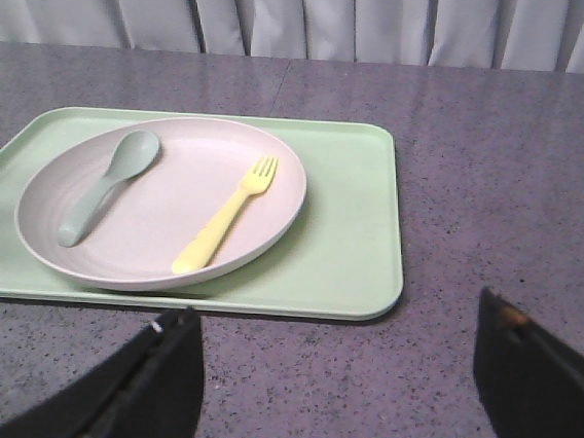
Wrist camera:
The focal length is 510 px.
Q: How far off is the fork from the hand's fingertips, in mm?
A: 282 millimeters
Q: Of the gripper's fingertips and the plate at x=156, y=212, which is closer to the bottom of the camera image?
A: The gripper's fingertips
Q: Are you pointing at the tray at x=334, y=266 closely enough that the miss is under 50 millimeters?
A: No
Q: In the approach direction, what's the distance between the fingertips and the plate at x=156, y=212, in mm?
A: 300 millimeters
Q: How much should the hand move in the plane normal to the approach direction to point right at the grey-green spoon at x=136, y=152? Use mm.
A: 183 millimeters left, 52 millimeters down
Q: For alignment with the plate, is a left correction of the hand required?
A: Yes
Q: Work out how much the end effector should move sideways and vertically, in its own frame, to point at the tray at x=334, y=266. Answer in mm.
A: 2 millimeters right, 108 millimeters down
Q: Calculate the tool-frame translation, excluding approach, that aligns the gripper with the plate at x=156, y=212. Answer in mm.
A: 148 millimeters left, 87 millimeters down
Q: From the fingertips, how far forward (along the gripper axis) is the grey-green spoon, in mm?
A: 362 millimeters
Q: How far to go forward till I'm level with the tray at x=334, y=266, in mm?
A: 243 millimeters
